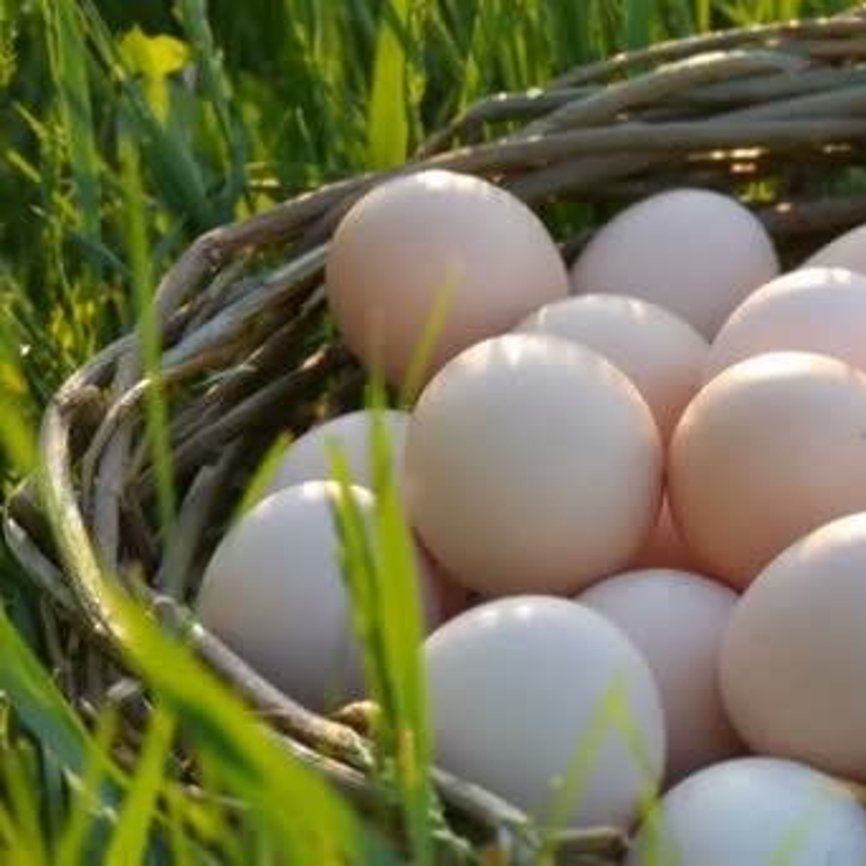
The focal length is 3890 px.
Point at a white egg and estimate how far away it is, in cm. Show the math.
Position in the image: (545, 710)
Endpoints: (439, 629), (652, 791)
Span in the image = √((652 − 439)² + (791 − 629)²) = 268 px
True span ≈ 4.5 cm
Depth = focal length × true span ÷ span in the image = 3890 × 4.5 ÷ 268 = 65.3 cm
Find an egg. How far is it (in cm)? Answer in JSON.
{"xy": [852, 631], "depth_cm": 66.3}
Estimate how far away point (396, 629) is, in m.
0.538
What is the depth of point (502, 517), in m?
0.720
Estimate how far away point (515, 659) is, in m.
0.654
